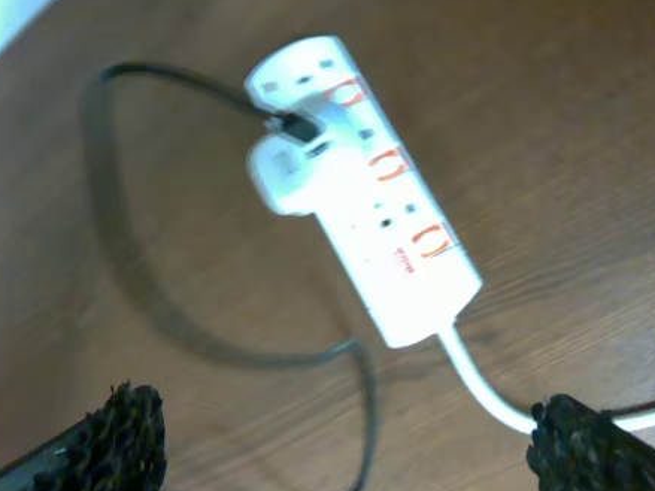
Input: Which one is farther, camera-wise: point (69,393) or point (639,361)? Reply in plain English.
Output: Of the pair point (69,393) and point (639,361), the one farther out is point (69,393).
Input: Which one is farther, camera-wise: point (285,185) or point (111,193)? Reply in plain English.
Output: Of the pair point (285,185) and point (111,193), the one farther out is point (111,193).
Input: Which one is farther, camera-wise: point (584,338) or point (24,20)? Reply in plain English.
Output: Of the pair point (584,338) and point (24,20), the one farther out is point (24,20).
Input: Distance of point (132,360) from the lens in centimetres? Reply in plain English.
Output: The camera sees point (132,360) at a depth of 39.9 cm.
